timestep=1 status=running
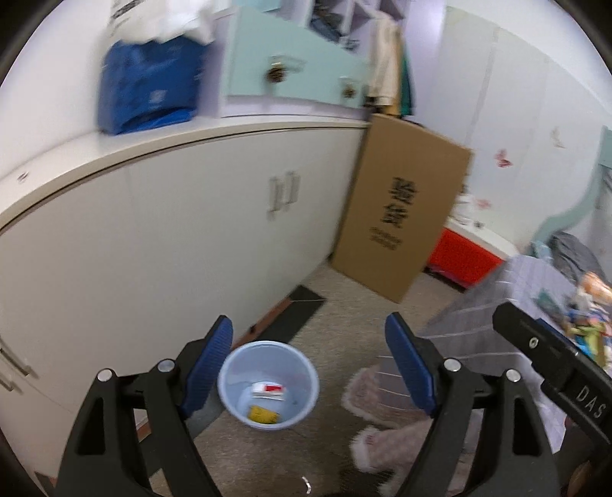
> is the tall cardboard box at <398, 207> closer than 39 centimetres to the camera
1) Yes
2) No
2
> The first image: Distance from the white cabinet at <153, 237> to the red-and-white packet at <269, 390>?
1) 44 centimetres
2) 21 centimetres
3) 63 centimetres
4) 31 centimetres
3
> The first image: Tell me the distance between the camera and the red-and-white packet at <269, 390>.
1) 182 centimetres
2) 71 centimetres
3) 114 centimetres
2
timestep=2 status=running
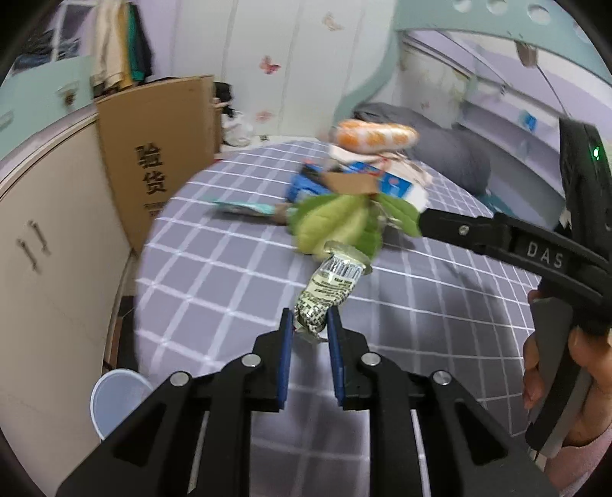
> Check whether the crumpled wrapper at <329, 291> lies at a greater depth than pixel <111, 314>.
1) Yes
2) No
2
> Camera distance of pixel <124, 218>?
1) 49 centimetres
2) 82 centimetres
2
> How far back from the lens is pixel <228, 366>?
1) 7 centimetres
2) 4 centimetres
1
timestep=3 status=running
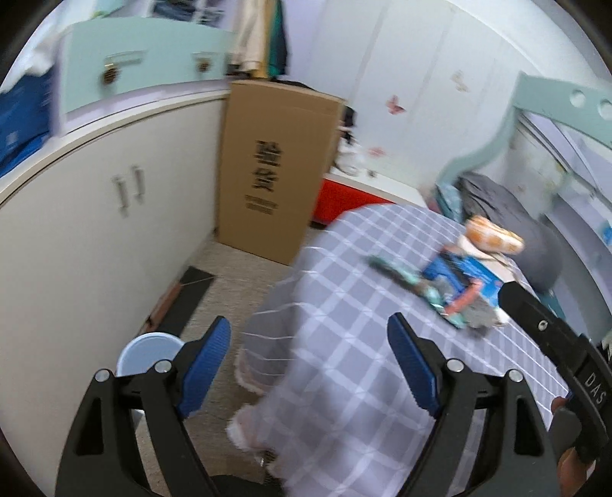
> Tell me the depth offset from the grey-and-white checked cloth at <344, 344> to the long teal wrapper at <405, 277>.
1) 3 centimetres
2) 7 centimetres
2
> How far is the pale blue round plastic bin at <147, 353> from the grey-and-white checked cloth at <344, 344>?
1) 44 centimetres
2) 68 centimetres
2
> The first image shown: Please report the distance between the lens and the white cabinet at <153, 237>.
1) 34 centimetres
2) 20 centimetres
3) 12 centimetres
1
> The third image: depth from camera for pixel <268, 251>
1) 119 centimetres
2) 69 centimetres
1
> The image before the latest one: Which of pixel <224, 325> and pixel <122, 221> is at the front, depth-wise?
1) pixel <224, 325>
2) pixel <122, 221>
1
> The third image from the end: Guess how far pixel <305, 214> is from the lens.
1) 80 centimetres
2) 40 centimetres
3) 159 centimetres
1
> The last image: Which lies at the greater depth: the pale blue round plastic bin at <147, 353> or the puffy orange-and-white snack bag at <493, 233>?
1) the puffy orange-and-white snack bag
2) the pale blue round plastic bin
2
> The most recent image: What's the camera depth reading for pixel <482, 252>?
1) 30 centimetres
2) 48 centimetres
1
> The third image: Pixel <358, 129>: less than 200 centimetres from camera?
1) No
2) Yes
2
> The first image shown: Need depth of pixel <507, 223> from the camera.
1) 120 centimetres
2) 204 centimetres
1
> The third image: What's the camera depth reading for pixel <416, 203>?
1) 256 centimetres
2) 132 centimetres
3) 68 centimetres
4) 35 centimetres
2
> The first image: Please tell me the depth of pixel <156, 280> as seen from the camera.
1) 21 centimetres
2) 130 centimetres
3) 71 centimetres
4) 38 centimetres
4
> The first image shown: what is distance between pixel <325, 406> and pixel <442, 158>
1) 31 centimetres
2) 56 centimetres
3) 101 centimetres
3
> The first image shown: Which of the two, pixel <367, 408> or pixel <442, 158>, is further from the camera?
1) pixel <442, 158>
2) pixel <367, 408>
1
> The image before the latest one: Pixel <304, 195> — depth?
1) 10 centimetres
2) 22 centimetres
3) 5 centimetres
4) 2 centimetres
2
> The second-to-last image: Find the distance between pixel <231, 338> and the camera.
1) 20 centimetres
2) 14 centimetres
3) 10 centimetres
2
